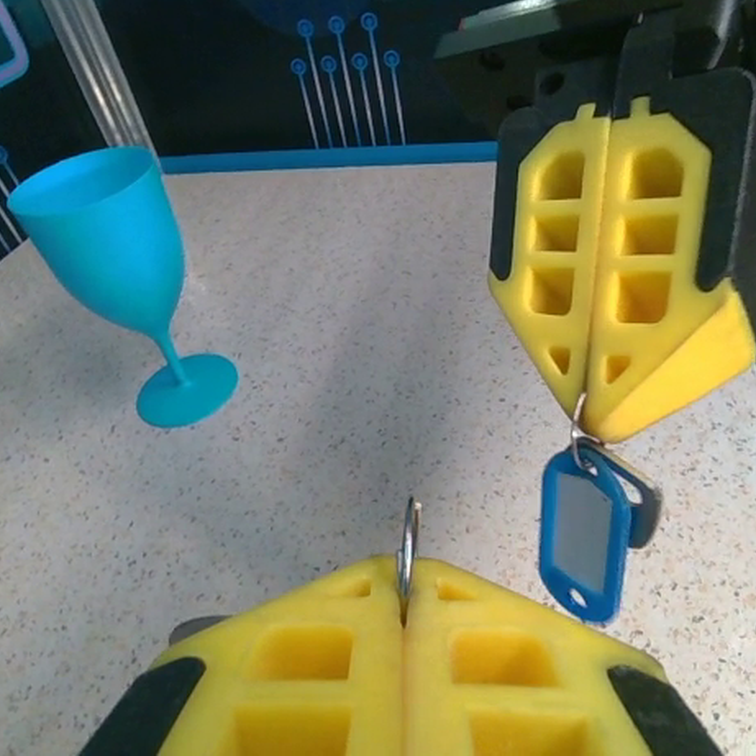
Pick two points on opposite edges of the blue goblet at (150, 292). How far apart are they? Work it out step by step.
Real span ≈ 18.2 cm
Opposite edges: (67, 159), (221, 404)
Span in the image = √((221 − 67)² + (404 − 159)²) = 289 px
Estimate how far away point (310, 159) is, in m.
0.753
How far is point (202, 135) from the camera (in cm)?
80.9
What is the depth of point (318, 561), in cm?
34.0
